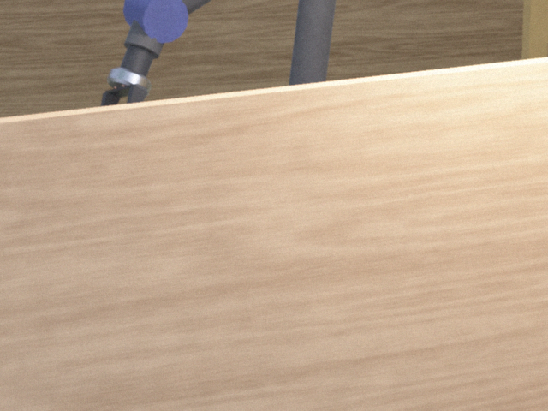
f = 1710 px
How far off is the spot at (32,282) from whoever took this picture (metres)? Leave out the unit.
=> 2.11
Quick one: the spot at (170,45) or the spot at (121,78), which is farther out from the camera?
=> spot at (170,45)
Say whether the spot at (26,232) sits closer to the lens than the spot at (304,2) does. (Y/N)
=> Y
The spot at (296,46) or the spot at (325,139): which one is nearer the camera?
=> spot at (325,139)
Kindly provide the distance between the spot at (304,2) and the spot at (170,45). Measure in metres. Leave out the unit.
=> 3.31
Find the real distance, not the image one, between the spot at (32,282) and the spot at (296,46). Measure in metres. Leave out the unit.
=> 0.98
